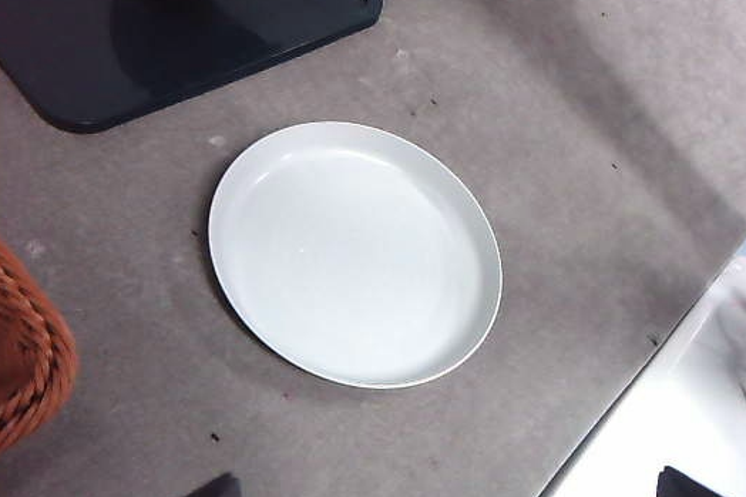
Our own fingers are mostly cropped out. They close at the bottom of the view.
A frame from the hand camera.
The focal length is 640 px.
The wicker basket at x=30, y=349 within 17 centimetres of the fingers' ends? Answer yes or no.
No
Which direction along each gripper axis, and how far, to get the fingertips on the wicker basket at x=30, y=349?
Left 17.4 centimetres, then down 2.9 centimetres, then forward 14.3 centimetres
